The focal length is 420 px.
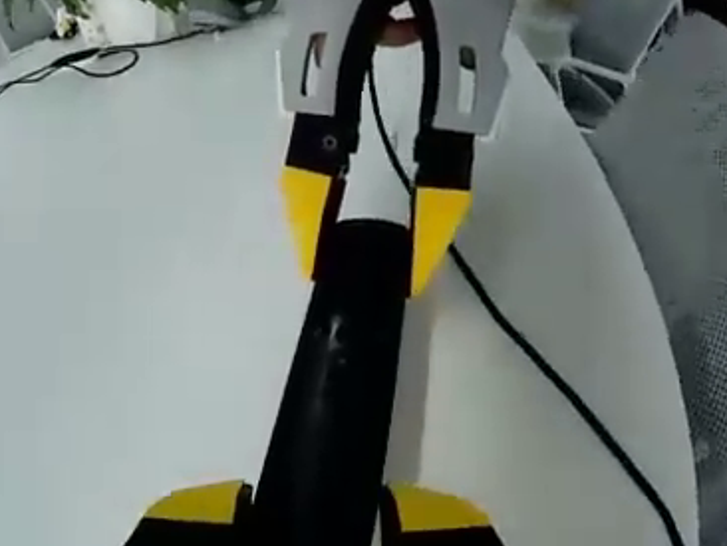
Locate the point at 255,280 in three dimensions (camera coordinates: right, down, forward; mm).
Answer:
(-55, 4, 211)

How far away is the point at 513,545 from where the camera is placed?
0.13 metres

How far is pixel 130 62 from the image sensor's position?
47.0cm

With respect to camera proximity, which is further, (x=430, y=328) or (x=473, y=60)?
(x=430, y=328)

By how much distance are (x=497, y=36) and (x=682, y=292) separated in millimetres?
195

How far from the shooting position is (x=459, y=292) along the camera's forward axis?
0.679 ft

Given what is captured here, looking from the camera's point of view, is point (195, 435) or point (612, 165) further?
point (612, 165)

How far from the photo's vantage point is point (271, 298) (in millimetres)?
204

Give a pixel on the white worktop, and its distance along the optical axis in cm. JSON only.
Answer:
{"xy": [20, 362], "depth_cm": 17.1}

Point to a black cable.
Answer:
[557, 380]

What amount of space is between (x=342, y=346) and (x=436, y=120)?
0.09m

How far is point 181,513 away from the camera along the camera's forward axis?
0.251ft

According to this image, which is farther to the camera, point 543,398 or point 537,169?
point 537,169

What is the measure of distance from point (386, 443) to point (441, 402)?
48mm

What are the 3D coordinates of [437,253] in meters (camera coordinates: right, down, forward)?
(0.030, -0.008, 0.169)

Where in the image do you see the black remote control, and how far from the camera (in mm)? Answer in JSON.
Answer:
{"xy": [338, 380], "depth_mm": 133}

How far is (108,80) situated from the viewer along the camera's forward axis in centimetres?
43.2

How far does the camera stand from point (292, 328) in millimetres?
192

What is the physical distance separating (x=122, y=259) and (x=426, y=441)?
196mm

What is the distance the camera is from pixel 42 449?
0.14m
